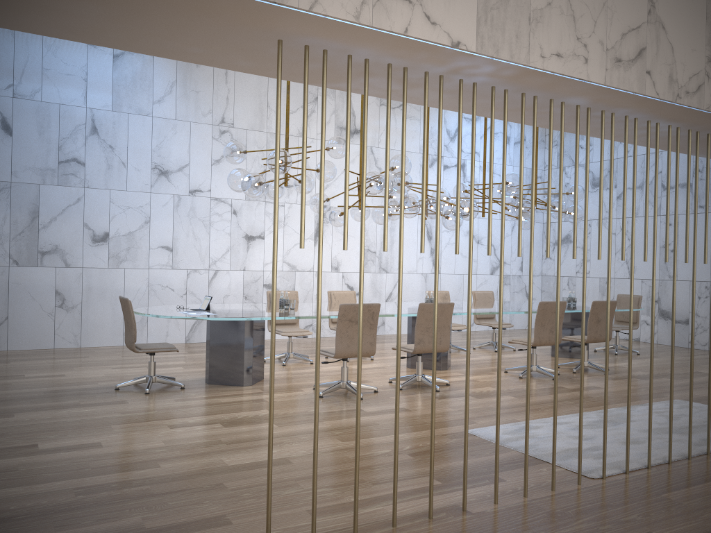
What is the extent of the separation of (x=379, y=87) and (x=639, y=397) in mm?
4975

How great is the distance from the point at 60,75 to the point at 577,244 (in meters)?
10.7

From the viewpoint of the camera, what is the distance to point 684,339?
11504mm

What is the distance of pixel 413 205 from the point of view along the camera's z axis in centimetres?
778

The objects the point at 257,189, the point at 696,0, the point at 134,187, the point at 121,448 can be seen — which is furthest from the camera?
the point at 134,187

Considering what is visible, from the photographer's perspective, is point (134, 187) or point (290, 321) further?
point (134, 187)

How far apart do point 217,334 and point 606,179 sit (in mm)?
9567

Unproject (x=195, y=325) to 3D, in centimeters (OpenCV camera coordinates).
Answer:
(-273, 101, 1050)

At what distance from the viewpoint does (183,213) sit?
1037 centimetres

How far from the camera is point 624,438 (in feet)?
16.6

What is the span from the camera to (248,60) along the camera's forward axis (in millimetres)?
3368

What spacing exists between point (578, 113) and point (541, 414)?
313 cm

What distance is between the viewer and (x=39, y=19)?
113 inches

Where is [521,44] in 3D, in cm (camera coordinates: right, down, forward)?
(90, -120, 332)

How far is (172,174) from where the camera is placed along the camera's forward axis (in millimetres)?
10275

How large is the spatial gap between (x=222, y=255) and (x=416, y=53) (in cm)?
803

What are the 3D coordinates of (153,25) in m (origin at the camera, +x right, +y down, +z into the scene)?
(-0.95, -1.14, 2.90)

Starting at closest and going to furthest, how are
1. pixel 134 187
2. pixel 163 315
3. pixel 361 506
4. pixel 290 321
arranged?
pixel 361 506 < pixel 163 315 < pixel 290 321 < pixel 134 187

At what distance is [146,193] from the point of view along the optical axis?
33.0 ft

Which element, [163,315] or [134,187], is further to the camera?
[134,187]

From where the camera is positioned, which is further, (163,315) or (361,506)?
(163,315)

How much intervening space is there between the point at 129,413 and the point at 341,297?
14.3 ft

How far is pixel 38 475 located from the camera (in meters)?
3.93
